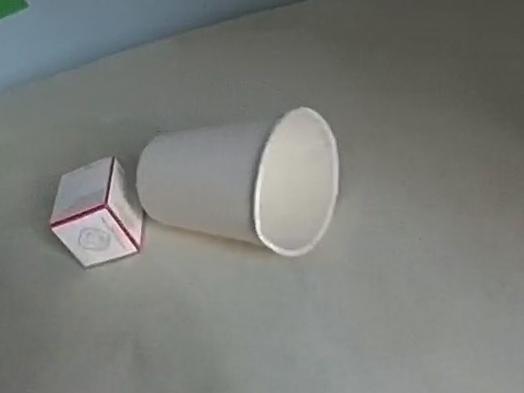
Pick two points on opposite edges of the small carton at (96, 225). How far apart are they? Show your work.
Physical size ~ 5.8 cm
Edges: (75, 170), (111, 261)
Size in the image = sqrt((111 - 75)**2 + (261 - 170)**2) = 98 px
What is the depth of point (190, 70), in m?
0.45
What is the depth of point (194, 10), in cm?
49.2
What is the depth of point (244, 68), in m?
0.42
